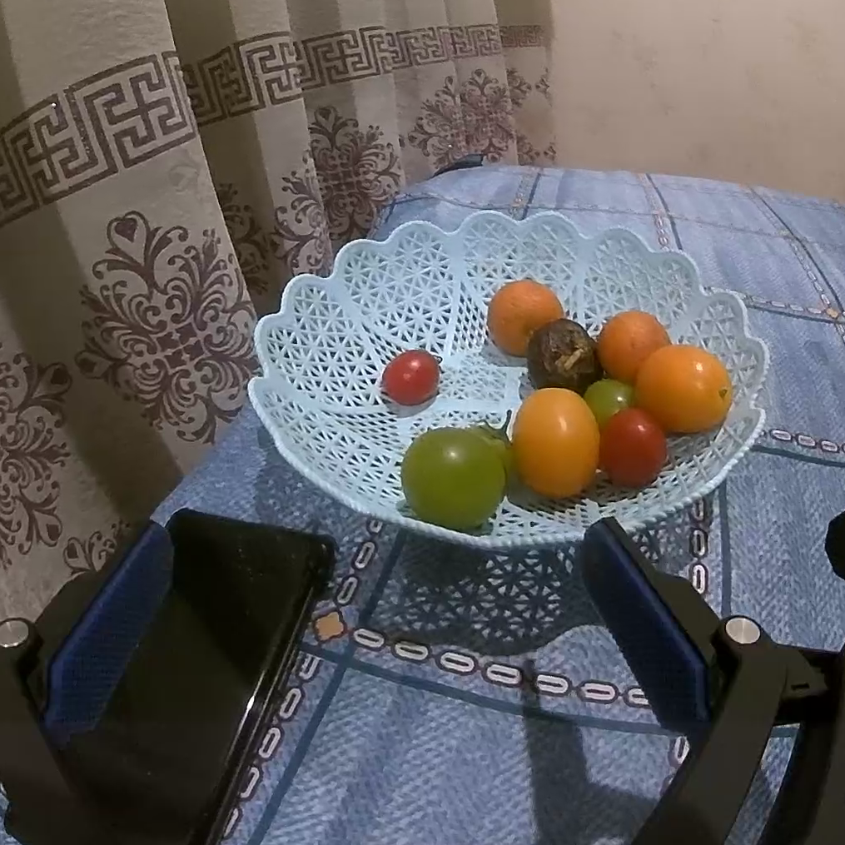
the small red tomato at (412,375) how wide
=> 3 centimeters
From this vantage point, how far off is the large green tomato at (454,480)?
=> 15 centimeters
Distance of the dark fruit at (560,352) from the lens?
=> 22 centimeters
From where this photo was taken, how far away is the small red tomato at (412,375)?
=> 24 centimeters
